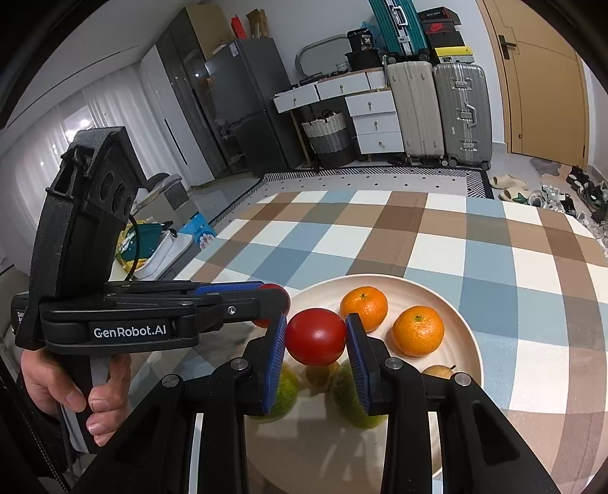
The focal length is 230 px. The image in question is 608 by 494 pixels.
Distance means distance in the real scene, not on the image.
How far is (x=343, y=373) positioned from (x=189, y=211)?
73.97 inches

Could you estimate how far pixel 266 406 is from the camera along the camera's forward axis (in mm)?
67

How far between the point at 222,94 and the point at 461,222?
2.384 metres

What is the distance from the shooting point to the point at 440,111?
111.4cm

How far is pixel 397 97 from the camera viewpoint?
3.903 feet

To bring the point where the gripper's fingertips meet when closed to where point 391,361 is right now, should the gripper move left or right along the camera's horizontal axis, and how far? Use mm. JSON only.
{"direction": "right", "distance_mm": 28}

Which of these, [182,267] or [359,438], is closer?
[359,438]

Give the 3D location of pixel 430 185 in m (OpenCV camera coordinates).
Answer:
(0.685, -0.462, 1.214)

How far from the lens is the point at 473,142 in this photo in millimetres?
1108

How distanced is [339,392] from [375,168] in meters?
1.721

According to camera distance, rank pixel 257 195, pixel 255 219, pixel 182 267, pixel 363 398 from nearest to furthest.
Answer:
1. pixel 363 398
2. pixel 255 219
3. pixel 182 267
4. pixel 257 195

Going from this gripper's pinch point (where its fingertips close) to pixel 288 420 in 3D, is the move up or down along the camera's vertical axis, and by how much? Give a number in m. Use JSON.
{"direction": "down", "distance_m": 0.091}

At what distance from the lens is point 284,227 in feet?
1.292

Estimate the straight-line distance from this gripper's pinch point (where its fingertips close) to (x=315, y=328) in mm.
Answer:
21

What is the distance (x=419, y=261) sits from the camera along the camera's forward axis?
0.817ft

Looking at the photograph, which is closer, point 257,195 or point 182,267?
point 182,267

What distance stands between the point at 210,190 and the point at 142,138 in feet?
4.783

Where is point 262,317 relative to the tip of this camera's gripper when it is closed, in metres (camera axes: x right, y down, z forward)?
(-0.034, -0.002, 0.014)

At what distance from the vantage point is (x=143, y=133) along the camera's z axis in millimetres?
2292

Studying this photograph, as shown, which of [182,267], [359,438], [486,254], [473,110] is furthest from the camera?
[473,110]

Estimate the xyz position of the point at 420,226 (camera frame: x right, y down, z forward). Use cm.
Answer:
(14.3, -5.0, 29.3)

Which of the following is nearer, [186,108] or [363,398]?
[363,398]

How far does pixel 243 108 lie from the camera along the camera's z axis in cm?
174.3

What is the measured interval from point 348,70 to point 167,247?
173.4cm

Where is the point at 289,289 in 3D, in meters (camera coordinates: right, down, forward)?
(-0.030, 0.032, 0.278)

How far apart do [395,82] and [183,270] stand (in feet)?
5.208

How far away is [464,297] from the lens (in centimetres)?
19.4
